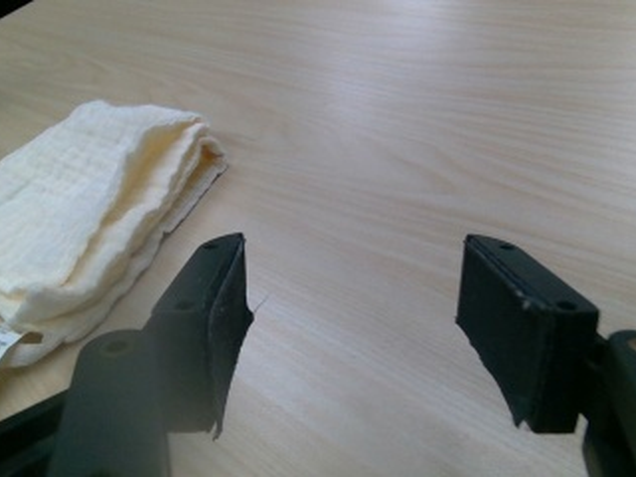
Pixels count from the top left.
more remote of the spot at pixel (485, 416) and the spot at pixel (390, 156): the spot at pixel (390, 156)
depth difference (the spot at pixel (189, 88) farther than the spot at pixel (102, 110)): 0.051 metres
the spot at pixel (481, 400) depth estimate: 0.150 metres
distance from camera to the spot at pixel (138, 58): 0.380 metres
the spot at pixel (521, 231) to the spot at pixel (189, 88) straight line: 0.258 metres
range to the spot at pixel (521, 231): 0.192 metres
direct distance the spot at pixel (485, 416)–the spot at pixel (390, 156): 0.142 metres
